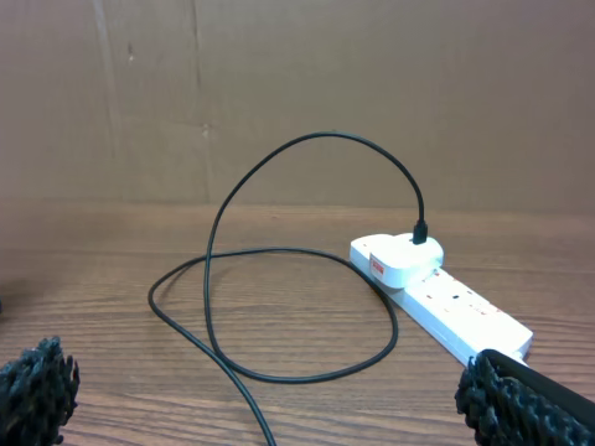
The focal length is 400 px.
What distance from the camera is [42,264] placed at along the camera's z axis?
0.47 meters

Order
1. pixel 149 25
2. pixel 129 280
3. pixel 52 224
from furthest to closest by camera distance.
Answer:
pixel 52 224
pixel 149 25
pixel 129 280

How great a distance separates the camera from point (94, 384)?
0.31m

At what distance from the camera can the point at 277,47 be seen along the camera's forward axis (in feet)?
1.77

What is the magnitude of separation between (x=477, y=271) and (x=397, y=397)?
216mm

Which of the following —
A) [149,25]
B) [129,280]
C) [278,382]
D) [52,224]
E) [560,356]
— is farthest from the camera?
[52,224]

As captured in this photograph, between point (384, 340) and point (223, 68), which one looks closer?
point (384, 340)

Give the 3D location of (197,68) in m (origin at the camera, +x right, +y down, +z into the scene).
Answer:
(-0.141, -0.217, 0.558)

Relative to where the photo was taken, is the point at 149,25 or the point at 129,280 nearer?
the point at 129,280

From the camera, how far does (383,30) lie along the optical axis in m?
0.52

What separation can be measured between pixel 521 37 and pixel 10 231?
0.74 metres

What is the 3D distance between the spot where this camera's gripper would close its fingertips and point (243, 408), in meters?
0.23

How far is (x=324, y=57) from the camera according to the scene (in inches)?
21.34

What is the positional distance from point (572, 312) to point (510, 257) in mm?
105

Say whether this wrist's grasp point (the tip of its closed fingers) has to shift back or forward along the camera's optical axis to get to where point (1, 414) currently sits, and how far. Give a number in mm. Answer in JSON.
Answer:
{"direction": "back", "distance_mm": 27}

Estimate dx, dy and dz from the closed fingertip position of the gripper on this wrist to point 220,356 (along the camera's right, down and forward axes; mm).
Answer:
(-62, 80, 247)

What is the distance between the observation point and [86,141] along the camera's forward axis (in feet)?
2.01

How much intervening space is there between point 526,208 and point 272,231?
0.39m

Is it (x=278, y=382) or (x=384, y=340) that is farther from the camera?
(x=384, y=340)

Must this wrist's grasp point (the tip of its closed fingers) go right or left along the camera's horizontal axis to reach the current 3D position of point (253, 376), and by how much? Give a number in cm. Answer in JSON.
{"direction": "left", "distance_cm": 3.1}

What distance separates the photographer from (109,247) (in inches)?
20.14

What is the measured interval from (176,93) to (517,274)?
1.643 feet

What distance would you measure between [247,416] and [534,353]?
0.25 m

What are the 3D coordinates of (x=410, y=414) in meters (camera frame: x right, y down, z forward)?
(0.082, 0.139, 0.295)

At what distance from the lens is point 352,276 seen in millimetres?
456

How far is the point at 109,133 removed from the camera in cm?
60.5

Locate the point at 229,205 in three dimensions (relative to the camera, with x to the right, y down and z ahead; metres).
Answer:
(-0.108, -0.029, 0.637)
